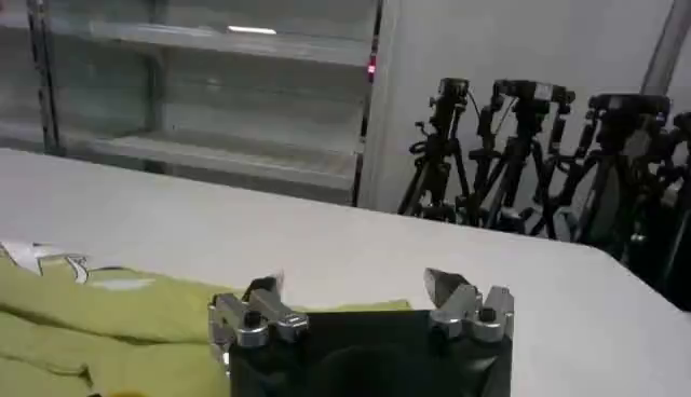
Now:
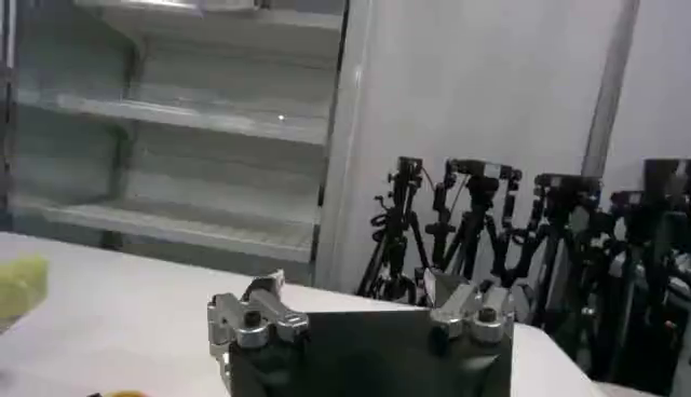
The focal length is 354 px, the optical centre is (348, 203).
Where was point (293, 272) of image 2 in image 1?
[333, 196]
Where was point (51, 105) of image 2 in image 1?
[83, 33]
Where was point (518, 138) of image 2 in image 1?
[574, 55]
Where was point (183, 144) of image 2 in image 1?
[214, 71]
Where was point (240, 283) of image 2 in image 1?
[295, 206]
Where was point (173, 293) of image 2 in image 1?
[235, 216]
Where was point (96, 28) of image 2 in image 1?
out of view
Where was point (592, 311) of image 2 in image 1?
[642, 237]
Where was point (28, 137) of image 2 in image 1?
[66, 68]
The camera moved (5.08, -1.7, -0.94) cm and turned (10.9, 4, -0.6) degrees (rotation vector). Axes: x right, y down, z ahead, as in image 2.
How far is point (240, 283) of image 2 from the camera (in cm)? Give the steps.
In image 1: (295, 206)
Lens distortion: small
With the camera's turn undone = (295, 206) rotated by (-10.9, -4, 0.6) degrees = (268, 274)
Parallax in x = 268 - 240 = 28 px
Pixels from centre = 268 - 348 = -80 px
Depth = (focal length * move right - pixels from centre * move ahead) / parallax = (354 * 5.08 - (-80) * (-0.94)) / 28 = (1798.32 - 75.2) / 28 = 1723.12 / 28 = 61.5 cm
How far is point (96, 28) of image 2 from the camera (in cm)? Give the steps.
In image 1: out of view, so can't triangulate
Estimated depth ≈ 123.1 cm
